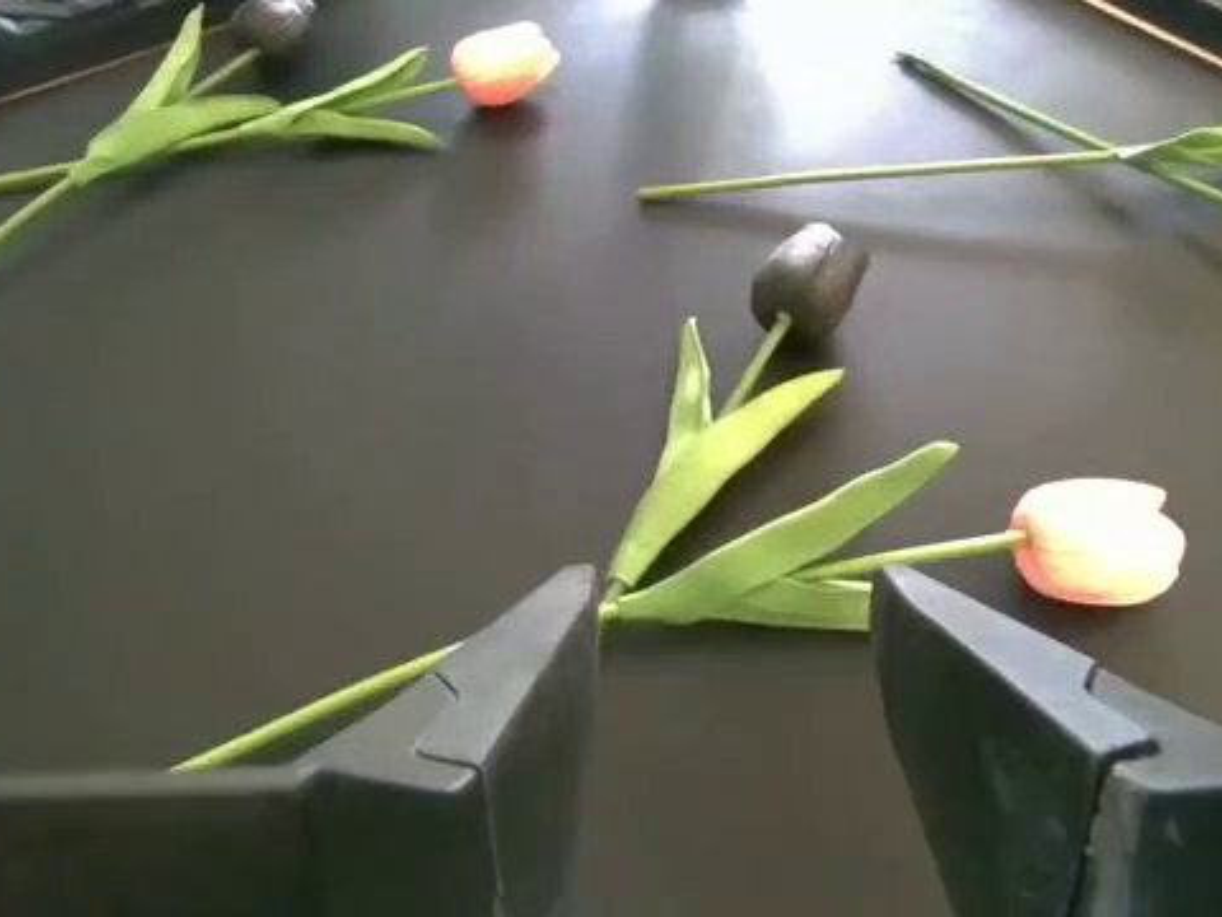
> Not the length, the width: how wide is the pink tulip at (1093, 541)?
1.8 inches
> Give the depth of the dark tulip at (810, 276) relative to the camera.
11.1 inches
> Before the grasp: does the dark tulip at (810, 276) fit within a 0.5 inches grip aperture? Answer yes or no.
No
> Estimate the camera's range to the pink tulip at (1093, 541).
8.9 inches
